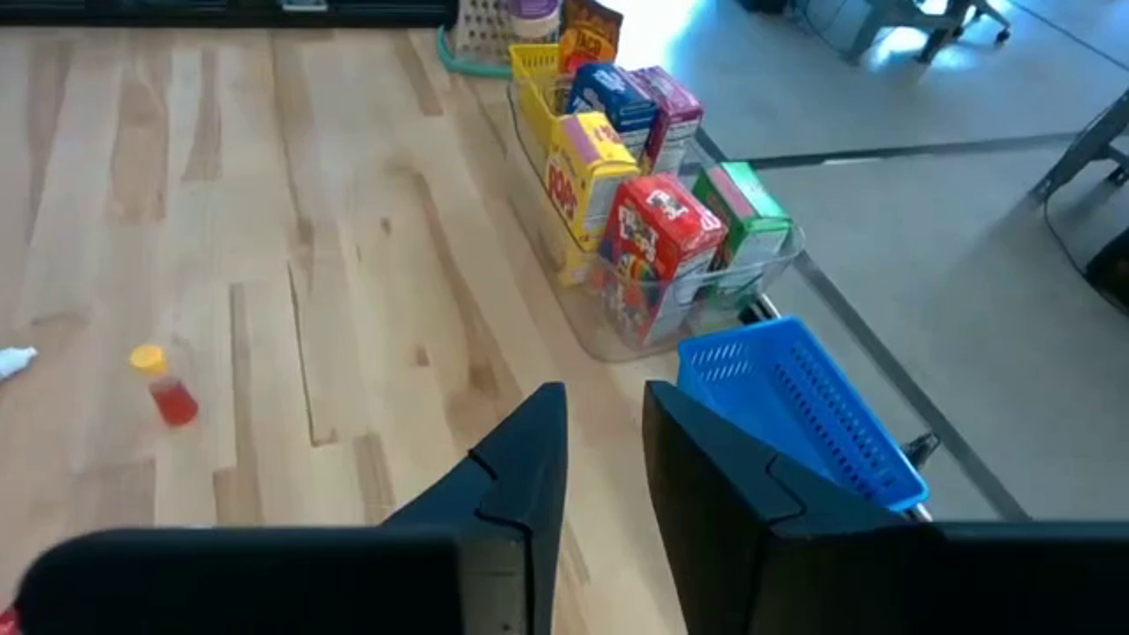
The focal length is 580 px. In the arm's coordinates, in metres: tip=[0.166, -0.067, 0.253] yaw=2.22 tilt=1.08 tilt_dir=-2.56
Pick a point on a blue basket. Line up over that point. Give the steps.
Blue basket: pixel (759, 371)
Where the gripper would land: below the picture
Offset right in the picture ≈ 0.189 m
Offset up in the picture ≈ 0.217 m
Picture right, in the arm's axes = (cos(yaw), sin(yaw)) = (cos(2.22), sin(2.22)) = (-0.605, 0.797)
Picture up, in the arm's axes = (-sin(yaw), cos(yaw)) = (-0.797, -0.605)
Move = offset right × picture right + offset up × picture up = 0.189 × (-0.605, 0.797) + 0.217 × (-0.797, -0.605) = (-0.287, 0.019) m
Target = tip + move = (0.166, -0.067) + (-0.287, 0.019) = (-0.121, -0.048) m
Distance to move = √((-0.287)² + 0.019²) = 0.288 m
Lined up before moving (within 0.02 m)? 0.288 ≥ 0.02, so no
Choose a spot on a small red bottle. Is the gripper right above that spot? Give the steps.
Small red bottle: pixel (179, 406)
Where the gripper would land: below the picture
Offset right in the picture ≈ -0.219 m
Offset up in the picture ≈ 0.130 m
Picture right, in the arm's axes = (cos(yaw), sin(yaw)) = (cos(2.22), sin(2.22)) = (-0.605, 0.797)
Picture up, in the arm's axes = (-sin(yaw), cos(yaw)) = (-0.797, -0.605)
Move = offset right × picture right + offset up × picture up = -0.219 × (-0.605, 0.797) + 0.130 × (-0.797, -0.605) = (0.029, -0.253) m
Target = tip + move = (0.166, -0.067) + (0.029, -0.253) = (0.195, -0.320) m
Distance to move = √(0.029² + (-0.253)²) = 0.255 m
Lined up (within 0.02 m)? 0.255 ≥ 0.02, so no
